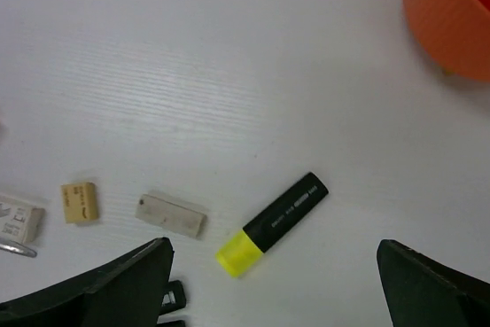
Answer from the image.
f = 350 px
How about the highlighter, does it exceed 10 mm across? yes
How about the beige eraser at (79,195), does it exceed 60 mm across? no
Which is farther away in this picture, the orange cup at (485,33) or the highlighter? highlighter
Now find how far the highlighter at (284,213) is from the beige eraser at (79,195). In millimetres, please. Roughly is fine. Number only. 169
wondering how long the highlighter is
In millimetres, please. Roughly is fine. Number only. 103
